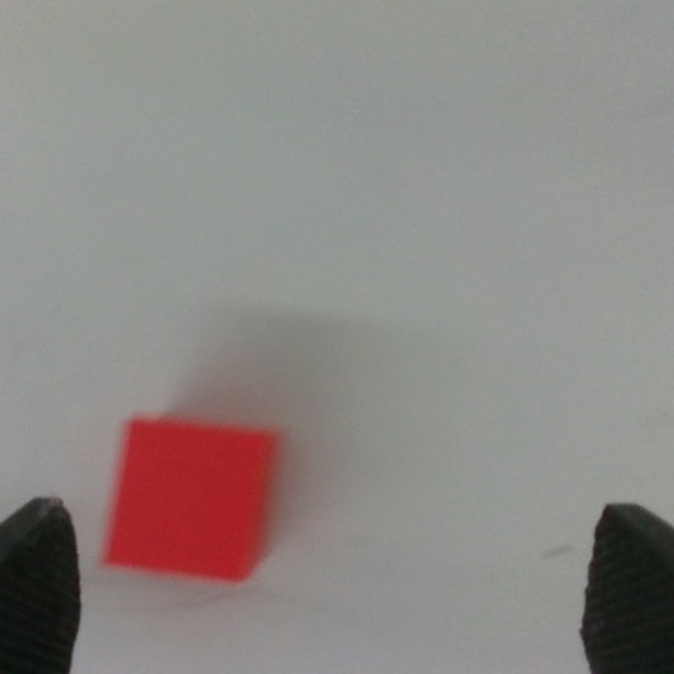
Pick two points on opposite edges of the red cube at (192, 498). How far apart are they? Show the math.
Physical size ≈ 4.8 cm
Opposite edges: (183, 575), (203, 419)
Size in the image = √((203 - 183)² + (575 - 419)²) = 157 px
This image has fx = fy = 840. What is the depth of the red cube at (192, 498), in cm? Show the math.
Distance from the camera = focal length × physical size / size in the image = 840 × 4.8 / 157 = 25.7 cm
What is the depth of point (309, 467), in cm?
32.7
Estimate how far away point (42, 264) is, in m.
0.345
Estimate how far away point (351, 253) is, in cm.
33.5
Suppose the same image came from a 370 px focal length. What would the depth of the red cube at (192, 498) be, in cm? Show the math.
Distance from the camera = focal length × physical size / size in the image = 370 × 4.8 / 157 = 11.3 cm
